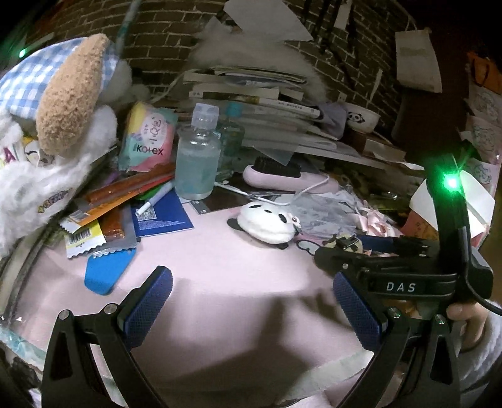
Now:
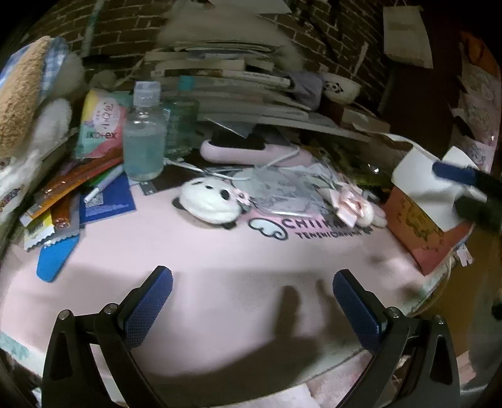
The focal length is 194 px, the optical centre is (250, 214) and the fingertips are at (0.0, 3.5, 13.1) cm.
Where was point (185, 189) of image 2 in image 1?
[245, 211]
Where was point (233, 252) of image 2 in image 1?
[289, 270]
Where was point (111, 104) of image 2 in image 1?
[159, 120]
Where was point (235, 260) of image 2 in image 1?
[290, 277]
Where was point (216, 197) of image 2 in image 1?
[276, 220]
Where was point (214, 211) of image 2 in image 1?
[274, 232]
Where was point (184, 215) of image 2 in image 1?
[240, 235]
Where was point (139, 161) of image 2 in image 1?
[195, 180]
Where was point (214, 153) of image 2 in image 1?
[257, 178]
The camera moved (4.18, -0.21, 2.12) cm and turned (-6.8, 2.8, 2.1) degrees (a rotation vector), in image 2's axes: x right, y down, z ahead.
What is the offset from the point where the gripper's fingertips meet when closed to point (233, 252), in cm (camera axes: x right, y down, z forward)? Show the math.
In image 1: (289, 270)
Lens distortion: small
Without the rotation = (289, 270) rotated by (6.8, -2.8, -2.1) degrees = (280, 244)
Parallax in x = 280 - 233 = 47 px
Pixels from centre = 280 - 250 = 30 px
Depth = (focal length * move right - pixels from centre * move ahead) / parallax = (194 * 4.18 - 30 * 2.12) / 47 = (810.92 - 63.6) / 47 = 747.32 / 47 = 15.9 cm
Right of the camera = (x - centre x) * depth / focal length = (233 - 250) * 15.9 / 194 = -1.4 cm
Down from the camera = (y - centre y) * depth / focal length = (252 - 214) * 15.9 / 194 = 3.1 cm
Offset = (right, down, depth) - fingertips = (-1.4, 3.1, 15.9) - (0.0, 3.5, 13.1) = (-1.4, -0.4, 2.8) cm
Would closing now pinch that exact spot? no
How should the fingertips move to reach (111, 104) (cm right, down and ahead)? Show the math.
In image 1: (159, 120)
Lens distortion: too large to triangulate
Estimated depth: about 16.4 cm
Right of the camera: about -17.2 cm
Down from the camera: about -13.6 cm
Offset = (right, down, depth) - fingertips = (-17.2, -13.6, 16.4) - (0.0, 3.5, 13.1) = (-17.2, -17.1, 3.3) cm
Would closing now pinch that exact spot? no
